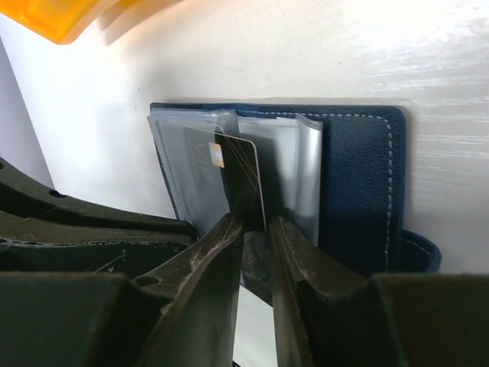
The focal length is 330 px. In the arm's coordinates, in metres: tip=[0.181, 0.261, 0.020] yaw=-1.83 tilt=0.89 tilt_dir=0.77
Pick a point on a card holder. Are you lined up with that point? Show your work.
Card holder: pixel (364, 240)
Going straight down, the gripper lands at: (258, 221)
Error right in the picture ≈ 0.047 m
Error up in the picture ≈ 0.009 m (measured in the arm's xy plane; from this camera angle, the point appears below the landing spot)
Picture right, in the arm's axes = (cos(yaw), sin(yaw)) = (cos(-1.83), sin(-1.83)) = (-0.256, -0.967)
Picture up, in the arm's axes = (-sin(yaw), cos(yaw)) = (0.967, -0.256)
Move = error right * picture right + error up * picture up = 0.047 * (-0.256, -0.967) + 0.009 * (0.967, -0.256) = (-0.003, -0.048) m
New position = tip + move = (0.181, 0.261) + (-0.003, -0.048) = (0.178, 0.213) m
Distance to move = sqrt((-0.003)^2 + (-0.048)^2) = 0.048 m
Lined up (within 0.02 m)? 0.048 >= 0.02, so no
